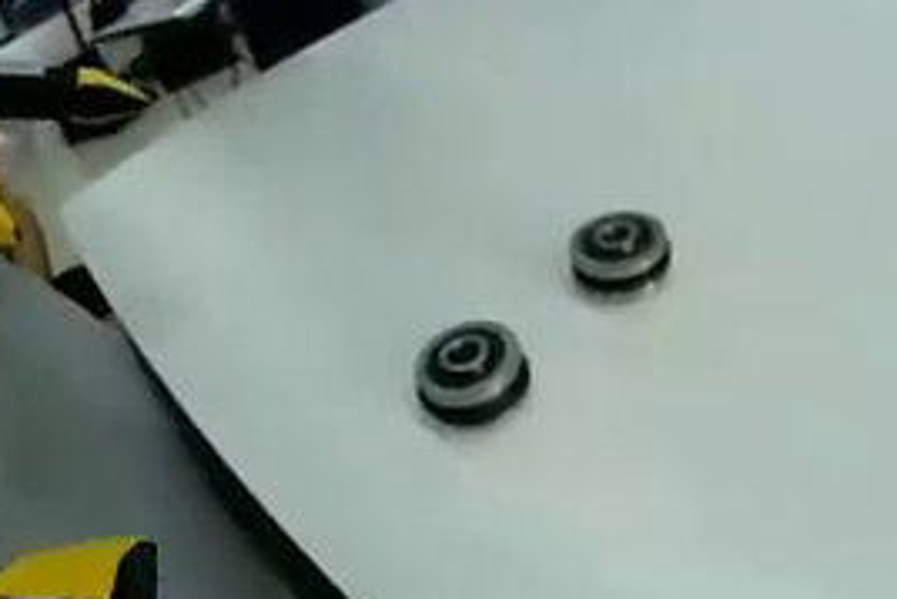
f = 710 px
**Question:** How far away does the small metal wheel at <473, 369> sit from the point where this was shot? Tell me briefly.
**Answer:** 25.4 cm.

**Question:** What's the actual width across the small metal wheel at <473, 369>? Tell me briefly.
**Answer:** Maybe 4.2 cm.

